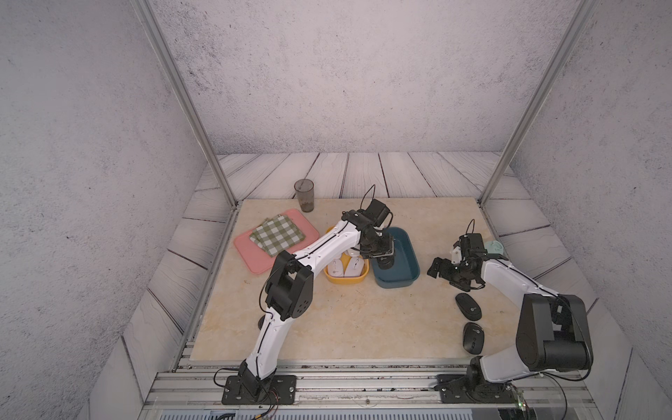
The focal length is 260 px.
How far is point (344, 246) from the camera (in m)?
0.639
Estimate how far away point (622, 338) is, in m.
0.650
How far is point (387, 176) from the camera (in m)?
1.178
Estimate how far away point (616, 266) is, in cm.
66.1
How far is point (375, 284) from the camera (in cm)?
96.2
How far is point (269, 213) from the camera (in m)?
1.204
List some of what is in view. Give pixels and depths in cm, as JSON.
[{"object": "grey translucent cup", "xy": [305, 188], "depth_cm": 118.0}, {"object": "green checked cloth", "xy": [266, 236], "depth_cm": 109.4}, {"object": "black mouse", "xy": [473, 334], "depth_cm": 82.4}]
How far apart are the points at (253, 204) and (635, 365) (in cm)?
135.4
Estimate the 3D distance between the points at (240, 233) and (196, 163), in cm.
31.9
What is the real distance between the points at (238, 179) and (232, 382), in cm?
79.0
